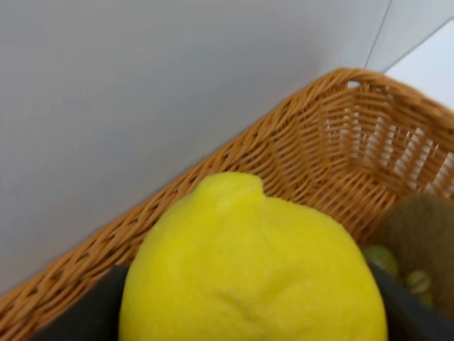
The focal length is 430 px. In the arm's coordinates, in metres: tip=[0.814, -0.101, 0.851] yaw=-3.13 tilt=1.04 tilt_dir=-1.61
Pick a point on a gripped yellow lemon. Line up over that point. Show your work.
Gripped yellow lemon: pixel (252, 283)
Spot straight below the gripper: (242, 278)
Gap right in the image: about -0.002 m
Gap up in the image: about -0.020 m
Image right, in the arm's axes = (cos(yaw), sin(yaw)) = (cos(-3.13), sin(-3.13)) = (-1.000, -0.012)
Image up, in the arm's axes = (-sin(yaw), cos(yaw)) = (0.012, -1.000)
Move = gap right * image right + gap up * image up = -0.002 * (-1.000, -0.012) + (-0.020) * (0.012, -1.000) = (0.002, 0.020) m
Goal = tip + move = (0.814, -0.101) + (0.002, 0.020) = (0.816, -0.081) m
Length of the move = sqrt(0.002^2 + 0.020^2) = 0.02010 m
Lined up before the move (within 0.02 m)? 0.02010 >= 0.02, so no
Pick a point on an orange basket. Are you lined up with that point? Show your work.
Orange basket: pixel (311, 142)
Spot straight below the gripper: (242, 278)
Gap right in the image: about 0.054 m
Gap up in the image: about 0.123 m
Image right, in the arm's axes = (cos(yaw), sin(yaw)) = (cos(-3.13), sin(-3.13)) = (-1.000, -0.012)
Image up, in the arm's axes = (-sin(yaw), cos(yaw)) = (0.012, -1.000)
Move = gap right * image right + gap up * image up = 0.054 * (-1.000, -0.012) + 0.123 * (0.012, -1.000) = (-0.053, -0.124) m
Goal = tip + move = (0.814, -0.101) + (-0.053, -0.124) = (0.761, -0.225) m
Length of the move = sqrt((-0.053)^2 + (-0.124)^2) = 0.135 m
Lined up (within 0.02 m)? 0.135 >= 0.02, so no
